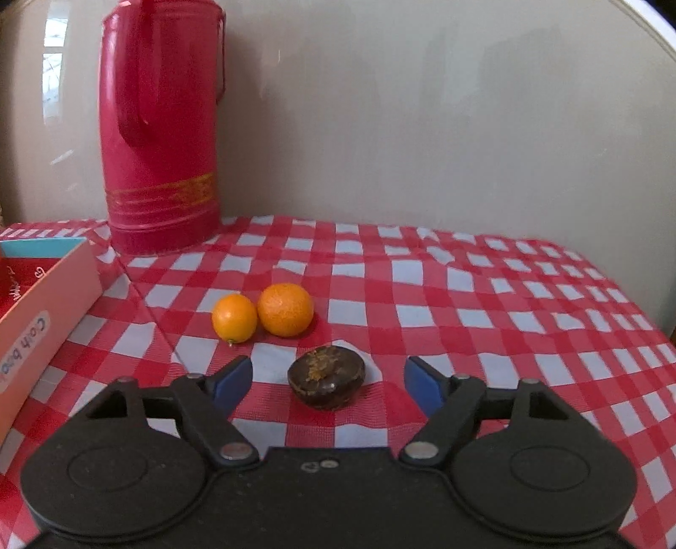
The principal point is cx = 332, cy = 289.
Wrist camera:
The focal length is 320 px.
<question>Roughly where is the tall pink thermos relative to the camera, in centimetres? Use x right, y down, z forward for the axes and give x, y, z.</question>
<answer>-16.7, -16.0, 25.1</answer>
